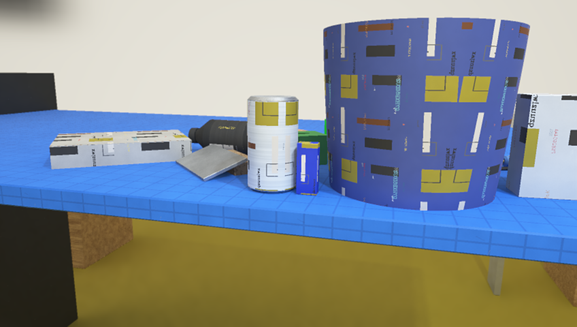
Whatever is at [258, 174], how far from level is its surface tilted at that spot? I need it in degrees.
Around 90°.
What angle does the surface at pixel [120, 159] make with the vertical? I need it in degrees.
Around 0°.
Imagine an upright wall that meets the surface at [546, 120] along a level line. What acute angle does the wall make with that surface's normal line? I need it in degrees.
Around 90°.
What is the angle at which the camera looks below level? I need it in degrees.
Around 12°.
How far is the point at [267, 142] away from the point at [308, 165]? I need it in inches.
Around 2 inches.
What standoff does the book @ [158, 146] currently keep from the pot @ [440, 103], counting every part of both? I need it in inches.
Around 10 inches.
